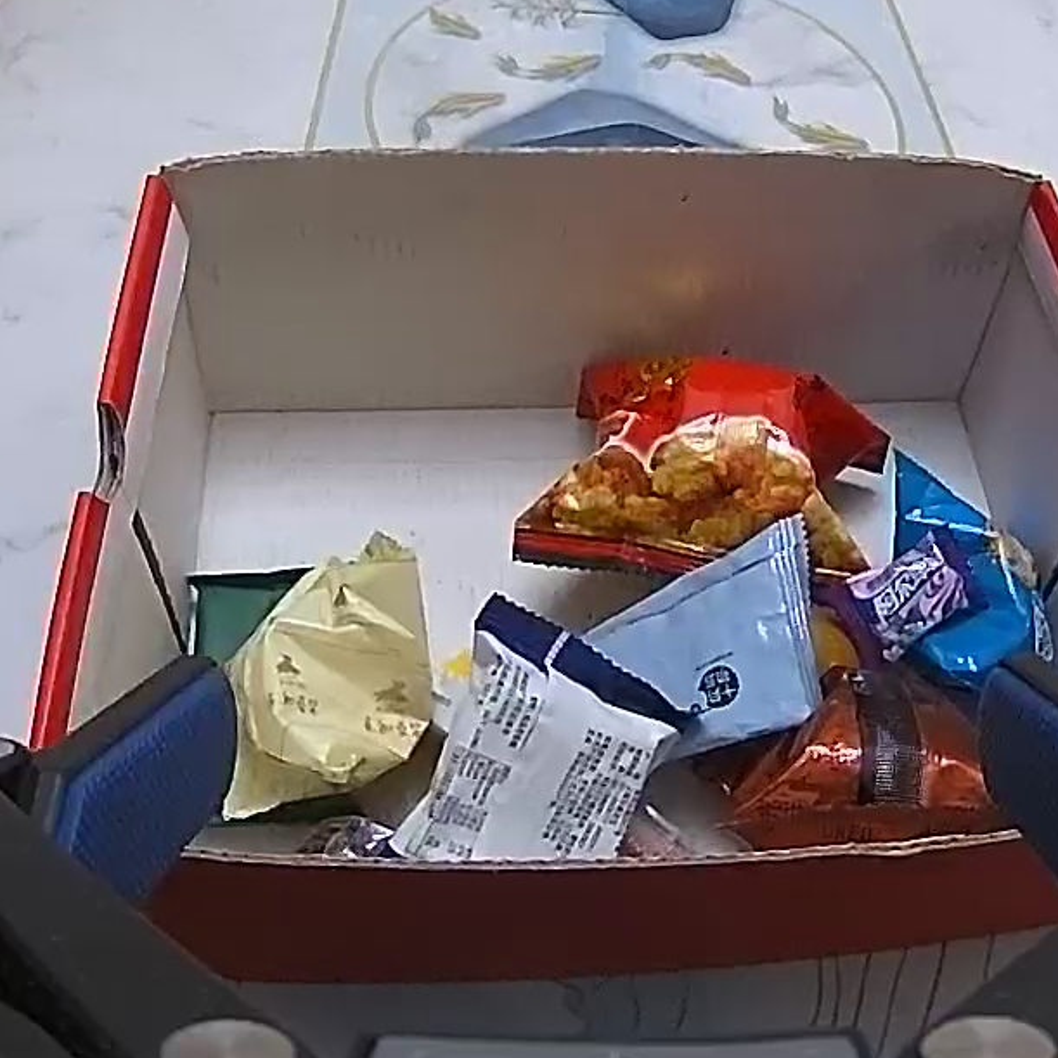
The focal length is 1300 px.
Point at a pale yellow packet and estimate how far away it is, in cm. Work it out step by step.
Position in the image: (336, 674)
Endpoints: (329, 558), (329, 799)
Size in the image = 799 - 558 = 241 px
True size: about 6.5 cm
Depth = focal length * true size / size in the image = 1300 * 6.5 / 241 = 35.1 cm
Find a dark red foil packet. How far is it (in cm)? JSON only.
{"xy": [858, 740], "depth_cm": 30.0}
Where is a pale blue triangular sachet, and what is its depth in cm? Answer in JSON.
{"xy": [726, 636], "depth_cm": 35.1}
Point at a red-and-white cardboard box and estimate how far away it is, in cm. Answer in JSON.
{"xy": [1003, 317], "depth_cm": 43.6}
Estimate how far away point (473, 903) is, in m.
0.26
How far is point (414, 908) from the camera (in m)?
0.27
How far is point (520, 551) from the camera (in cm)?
38.4
